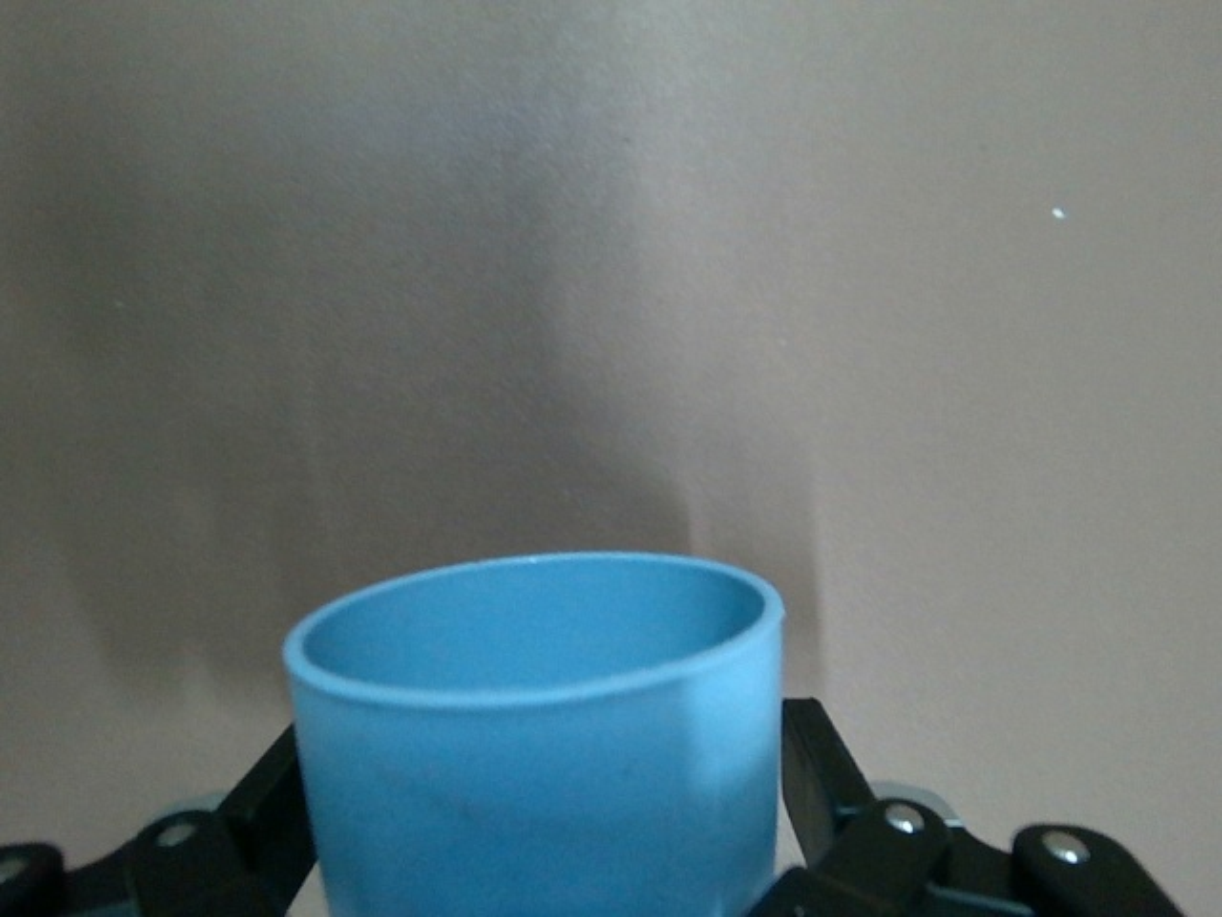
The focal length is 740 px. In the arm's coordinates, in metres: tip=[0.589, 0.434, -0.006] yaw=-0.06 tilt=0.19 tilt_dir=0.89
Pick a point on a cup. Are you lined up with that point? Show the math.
Cup: pixel (545, 736)
Going straight down, the gripper lands at: (567, 730)
Error right in the picture ~ -0.006 m
Error up in the picture ~ 0.023 m
Picture right, in the arm's axes = (cos(yaw), sin(yaw)) = (cos(-0.06), sin(-0.06)) = (0.998, -0.060)
Picture up, in the arm's axes = (-sin(yaw), cos(yaw)) = (0.060, 0.998)
Move = error right * picture right + error up * picture up = -0.006 * (0.998, -0.060) + 0.023 * (0.060, 0.998) = (-0.005, 0.023) m
Target = tip + move = (0.589, 0.434) + (-0.005, 0.023) = (0.584, 0.457) m
Distance to move = sqrt((-0.005)**2 + 0.023**2) = 0.024 m
Lined up (within 0.02 m)? 0.024 >= 0.02, so no
